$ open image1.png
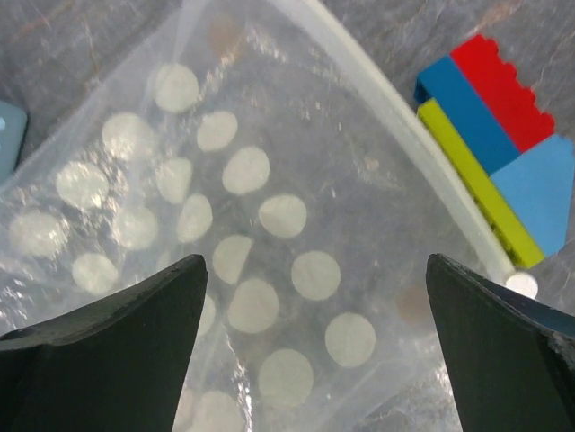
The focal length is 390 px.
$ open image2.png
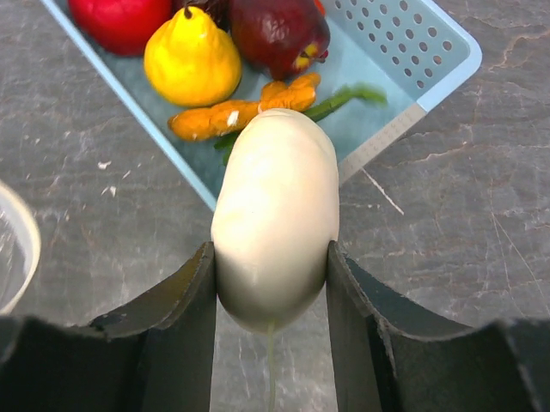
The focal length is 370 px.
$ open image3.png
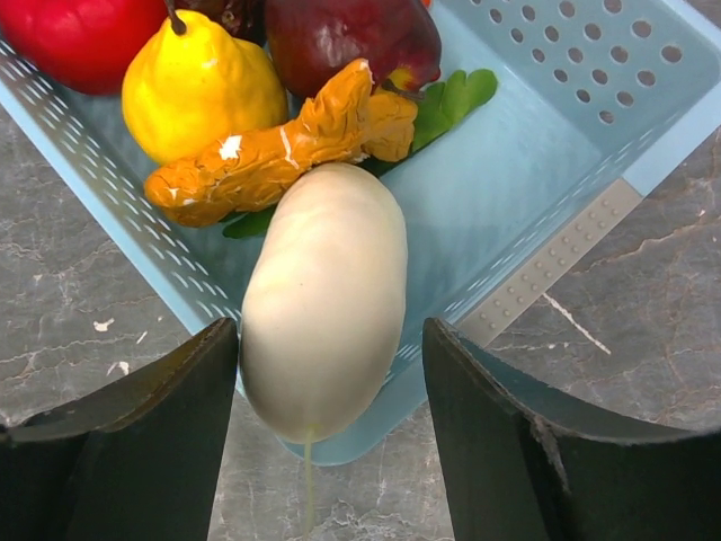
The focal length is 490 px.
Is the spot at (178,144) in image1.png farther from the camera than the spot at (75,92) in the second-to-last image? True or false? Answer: false
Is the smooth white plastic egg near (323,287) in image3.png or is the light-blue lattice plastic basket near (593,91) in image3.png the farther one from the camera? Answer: the light-blue lattice plastic basket
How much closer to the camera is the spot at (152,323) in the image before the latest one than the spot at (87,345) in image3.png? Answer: 17.1 centimetres
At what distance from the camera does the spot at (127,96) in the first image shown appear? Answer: 27.4 centimetres
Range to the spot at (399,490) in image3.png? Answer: 23.1 centimetres
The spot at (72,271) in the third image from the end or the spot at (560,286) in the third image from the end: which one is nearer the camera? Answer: the spot at (560,286) in the third image from the end
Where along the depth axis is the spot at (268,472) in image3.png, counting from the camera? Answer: 23.2 centimetres
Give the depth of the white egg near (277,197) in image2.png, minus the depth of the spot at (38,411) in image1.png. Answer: 7.3 centimetres
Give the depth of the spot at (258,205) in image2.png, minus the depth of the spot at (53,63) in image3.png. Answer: -8.2 centimetres
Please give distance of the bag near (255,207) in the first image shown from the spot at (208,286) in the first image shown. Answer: 5.8 centimetres
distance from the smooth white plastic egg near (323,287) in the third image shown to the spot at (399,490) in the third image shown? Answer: 14.2 centimetres
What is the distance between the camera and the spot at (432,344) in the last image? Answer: 13.4 centimetres
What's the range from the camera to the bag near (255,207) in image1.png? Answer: 24.6 centimetres
